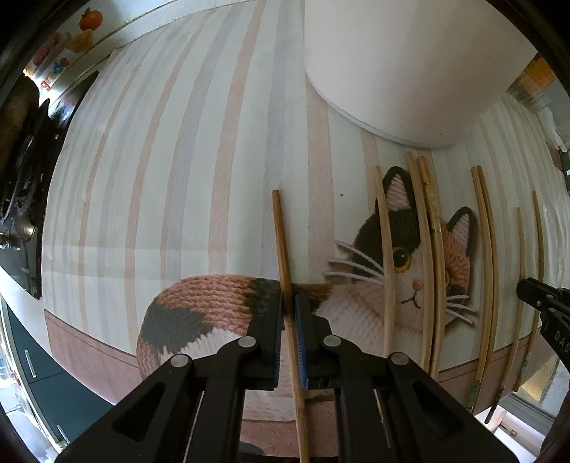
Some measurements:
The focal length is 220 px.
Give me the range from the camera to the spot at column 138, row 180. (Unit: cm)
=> about 14.1 cm
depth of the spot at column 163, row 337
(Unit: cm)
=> about 12.7 cm
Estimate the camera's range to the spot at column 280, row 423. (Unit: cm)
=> about 11.5 cm
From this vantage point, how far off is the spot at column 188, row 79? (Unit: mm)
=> about 150 mm
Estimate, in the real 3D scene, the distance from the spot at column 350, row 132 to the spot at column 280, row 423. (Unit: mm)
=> about 211 mm
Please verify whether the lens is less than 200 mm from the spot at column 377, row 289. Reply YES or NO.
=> YES
